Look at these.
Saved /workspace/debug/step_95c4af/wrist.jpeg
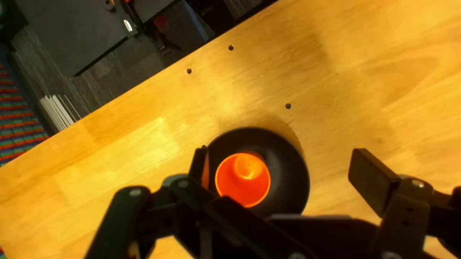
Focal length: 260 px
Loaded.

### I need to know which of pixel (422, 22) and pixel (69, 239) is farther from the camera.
Pixel (69, 239).

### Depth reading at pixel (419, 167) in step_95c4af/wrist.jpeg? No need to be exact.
0.42 meters.

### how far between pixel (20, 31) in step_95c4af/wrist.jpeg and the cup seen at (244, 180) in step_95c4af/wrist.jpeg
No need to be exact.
1.52 meters.

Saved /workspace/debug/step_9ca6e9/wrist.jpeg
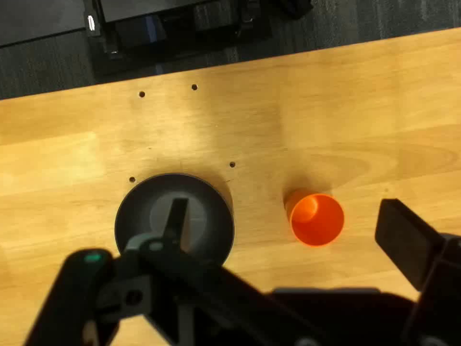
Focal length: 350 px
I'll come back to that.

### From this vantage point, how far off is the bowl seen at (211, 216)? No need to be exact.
0.57 meters.

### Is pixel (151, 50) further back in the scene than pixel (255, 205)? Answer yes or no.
Yes.

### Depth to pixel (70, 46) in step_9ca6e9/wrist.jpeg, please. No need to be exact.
1.24 meters.

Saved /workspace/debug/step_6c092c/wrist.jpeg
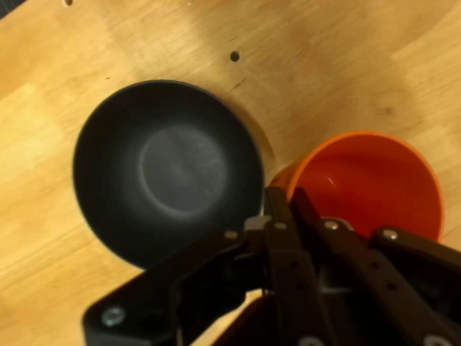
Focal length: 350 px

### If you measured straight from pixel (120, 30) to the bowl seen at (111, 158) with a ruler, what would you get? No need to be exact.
0.13 meters.

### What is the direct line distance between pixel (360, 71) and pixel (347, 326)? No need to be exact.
0.30 meters.

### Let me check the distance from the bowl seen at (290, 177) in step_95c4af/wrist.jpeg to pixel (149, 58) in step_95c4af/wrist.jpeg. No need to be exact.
1.03 meters.

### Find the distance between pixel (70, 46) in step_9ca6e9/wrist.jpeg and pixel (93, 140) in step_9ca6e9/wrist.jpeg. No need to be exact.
0.87 meters.

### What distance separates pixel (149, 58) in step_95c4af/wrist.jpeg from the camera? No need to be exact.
1.25 meters.

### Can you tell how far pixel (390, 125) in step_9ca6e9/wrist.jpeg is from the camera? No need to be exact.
0.56 meters.

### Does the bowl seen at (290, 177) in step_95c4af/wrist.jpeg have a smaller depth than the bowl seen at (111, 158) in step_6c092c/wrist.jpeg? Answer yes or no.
No.

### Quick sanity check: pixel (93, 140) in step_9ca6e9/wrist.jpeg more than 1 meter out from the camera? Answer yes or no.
No.

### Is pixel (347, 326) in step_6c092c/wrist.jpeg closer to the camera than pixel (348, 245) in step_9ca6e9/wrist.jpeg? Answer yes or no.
Yes.

